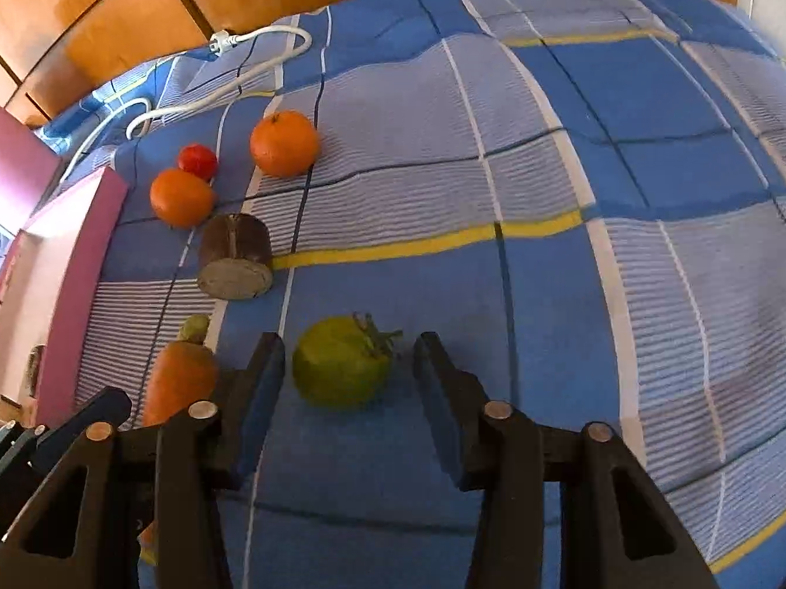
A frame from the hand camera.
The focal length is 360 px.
Question: If each half of the frame held a separate inventory, which half's inventory, left or right, would be missing the red fruit at (x=195, y=157)? Format: JSON
Answer: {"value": "right"}

Question: If the red fruit at (x=195, y=157) is nudged a bit to the left in the camera view, does the horizontal gap between it and the green fruit at (x=341, y=361) shrink? Format: JSON
Answer: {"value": "no"}

Question: Dragging both straight at the camera, does the red fruit at (x=195, y=157) reach it after the green fruit at (x=341, y=361)? Format: JSON
Answer: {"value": "yes"}

